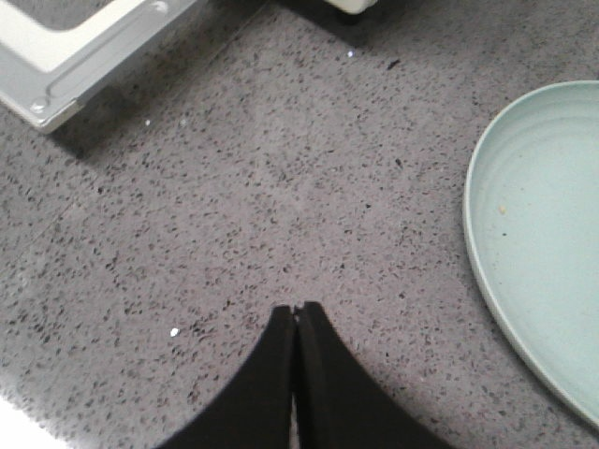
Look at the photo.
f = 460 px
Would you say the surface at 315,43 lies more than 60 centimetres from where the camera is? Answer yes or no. no
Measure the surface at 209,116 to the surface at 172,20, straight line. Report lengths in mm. around 49 millimetres
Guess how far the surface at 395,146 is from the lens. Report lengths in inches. around 10.1 inches
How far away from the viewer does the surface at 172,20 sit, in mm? around 230 millimetres
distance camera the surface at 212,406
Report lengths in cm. around 7.1 centimetres
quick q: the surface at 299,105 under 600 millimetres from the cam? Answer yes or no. yes
